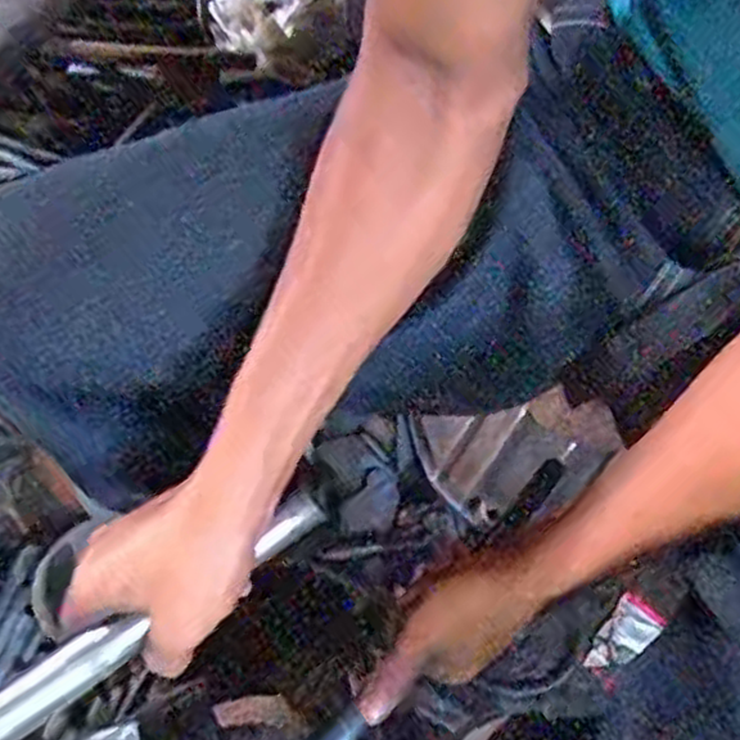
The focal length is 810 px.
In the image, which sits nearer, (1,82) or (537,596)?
(537,596)

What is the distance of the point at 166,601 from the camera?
40.6cm

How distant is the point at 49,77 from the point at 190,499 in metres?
0.644

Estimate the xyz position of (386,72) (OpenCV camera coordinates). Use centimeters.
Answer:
(0.8, -13.7, 36.4)

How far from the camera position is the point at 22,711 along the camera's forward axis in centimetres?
42.3

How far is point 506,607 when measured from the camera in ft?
1.439

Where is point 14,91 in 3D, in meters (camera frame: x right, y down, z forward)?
(-0.367, -0.289, 0.842)

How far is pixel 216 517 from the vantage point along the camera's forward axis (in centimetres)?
39.9

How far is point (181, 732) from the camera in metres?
0.758

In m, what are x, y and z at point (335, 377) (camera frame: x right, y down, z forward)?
(-0.017, 0.003, 0.406)

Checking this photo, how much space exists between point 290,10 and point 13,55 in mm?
285

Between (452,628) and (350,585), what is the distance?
0.390 meters

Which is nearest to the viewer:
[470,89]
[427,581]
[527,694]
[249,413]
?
[470,89]

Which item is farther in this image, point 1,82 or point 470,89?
point 1,82

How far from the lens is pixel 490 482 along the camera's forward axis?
790 millimetres

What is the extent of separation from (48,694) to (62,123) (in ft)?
2.223

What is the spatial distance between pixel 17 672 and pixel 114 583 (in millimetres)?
450

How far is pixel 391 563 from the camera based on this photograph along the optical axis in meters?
0.833

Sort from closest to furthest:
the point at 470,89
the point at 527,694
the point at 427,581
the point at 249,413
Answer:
the point at 470,89 → the point at 249,413 → the point at 527,694 → the point at 427,581

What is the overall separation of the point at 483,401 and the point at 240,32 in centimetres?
57.7

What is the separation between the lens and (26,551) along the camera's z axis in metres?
0.838

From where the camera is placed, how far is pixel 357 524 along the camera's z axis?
2.784 feet
